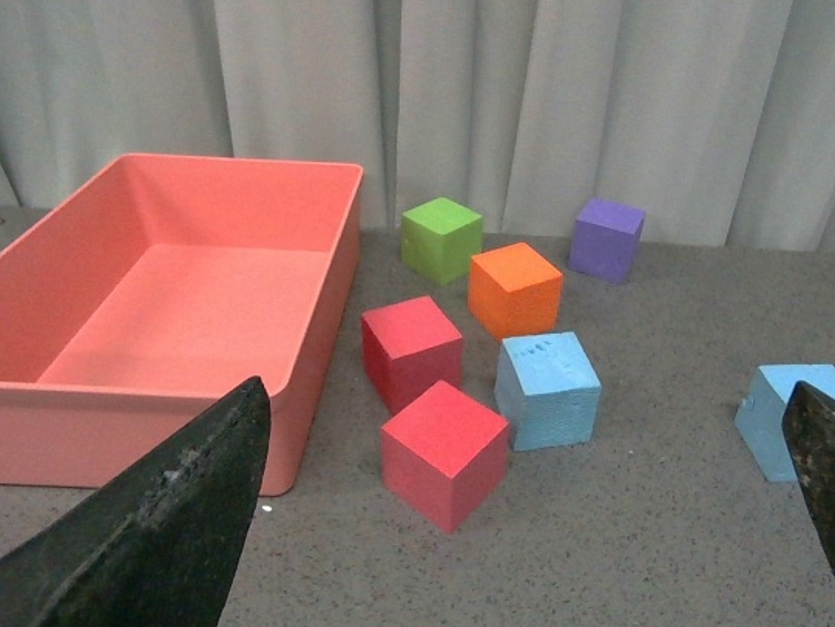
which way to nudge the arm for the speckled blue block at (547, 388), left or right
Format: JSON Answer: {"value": "right"}
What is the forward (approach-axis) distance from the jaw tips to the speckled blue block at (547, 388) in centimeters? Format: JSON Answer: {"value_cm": 25.6}
